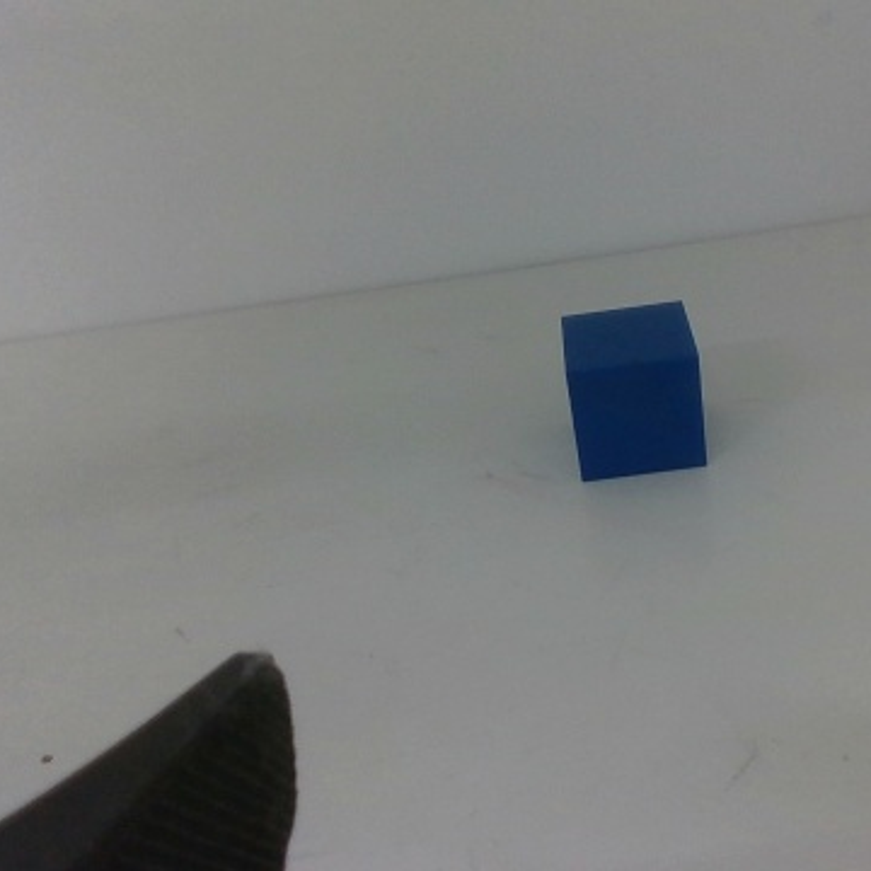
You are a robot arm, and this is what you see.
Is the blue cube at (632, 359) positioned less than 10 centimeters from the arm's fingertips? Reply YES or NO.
NO.
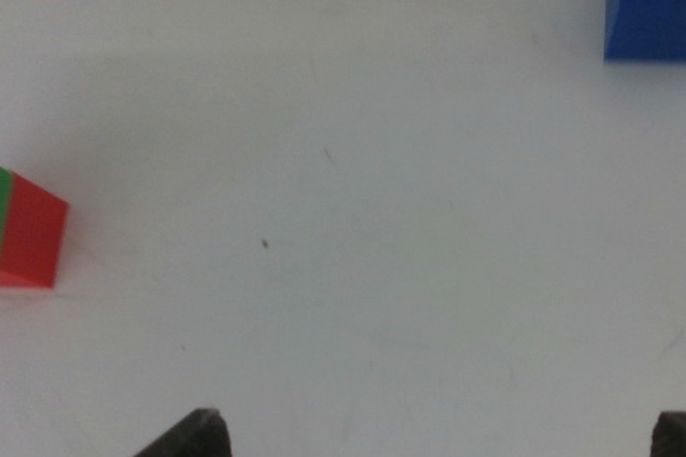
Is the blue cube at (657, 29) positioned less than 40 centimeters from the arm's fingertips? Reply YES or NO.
YES.
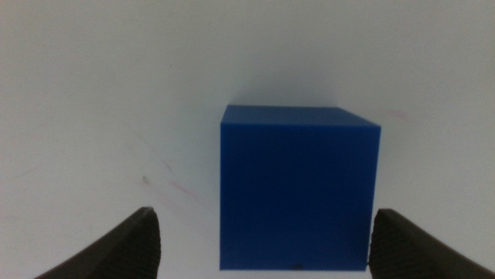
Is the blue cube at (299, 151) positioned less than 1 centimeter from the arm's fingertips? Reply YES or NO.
NO.
